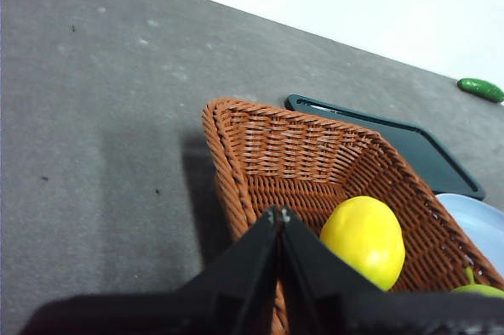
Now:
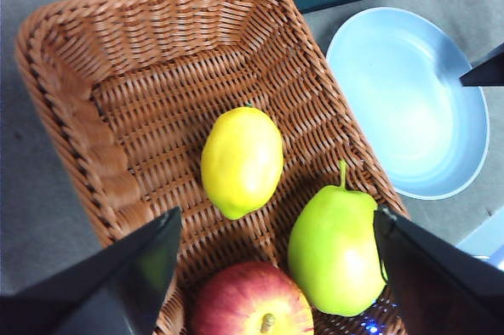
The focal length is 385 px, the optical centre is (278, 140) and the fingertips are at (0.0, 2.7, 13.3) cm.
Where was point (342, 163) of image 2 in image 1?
[469, 271]
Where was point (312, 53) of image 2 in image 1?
[420, 183]
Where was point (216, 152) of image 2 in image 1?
[343, 218]
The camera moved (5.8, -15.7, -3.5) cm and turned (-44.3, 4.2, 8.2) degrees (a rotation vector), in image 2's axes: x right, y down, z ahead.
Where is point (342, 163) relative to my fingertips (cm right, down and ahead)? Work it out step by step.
Match in image 1: (469, 271)
Lens distortion: small
Corrected for the turn = (469, 271) rotated by (44.3, -4.2, -8.2) degrees = (441, -72)
Disparity in y = -72 − 163 = -235 px
Pixels from centre = -72 − 140 = -212 px
Depth = (focal length × move down − pixels from centre × move ahead) / disparity = (385 × (-15.7) − (-212) × (-3.5)) / (-235) = (-6044.5 − 742) / (-235) = -6786.5 / (-235) = 28.9 cm
Right of the camera = (x − centre x) × depth / focal length = (342 − 278) × 28.9 / 385 = 4.8 cm
Down from the camera = (y − centre y) × depth / focal length = (163 − 140) × 28.9 / 385 = 1.7 cm
From the fingertips = (right, down, depth) − fingertips = (4.8, 1.7, 28.9) − (0.0, 2.7, 13.3) = (4.8, -1.0, 15.6) cm
Between the fingers? no
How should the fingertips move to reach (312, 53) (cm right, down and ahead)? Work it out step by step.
Match in image 1: (420, 183)
Lens distortion: small
Corrected for the turn = (420, 183) rotated by (44.3, -4.2, -8.2) degrees = (402, -183)
Disparity in y = -183 − 53 = -236 px
Pixels from centre = -183 − 140 = -323 px
Depth = (focal length × move down − pixels from centre × move ahead) / disparity = (385 × (-15.7) − (-323) × (-3.5)) / (-236) = (-6044.5 − 1130.5) / (-236) = -7175 / (-236) = 30.4 cm
Right of the camera = (x − centre x) × depth / focal length = (312 − 278) × 30.4 / 385 = 2.7 cm
Down from the camera = (y − centre y) × depth / focal length = (53 − 140) × 30.4 / 385 = -6.9 cm
From the fingertips = (right, down, depth) − fingertips = (2.7, -6.9, 30.4) − (0.0, 2.7, 13.3) = (2.7, -9.6, 17.1) cm
Between the fingers? no
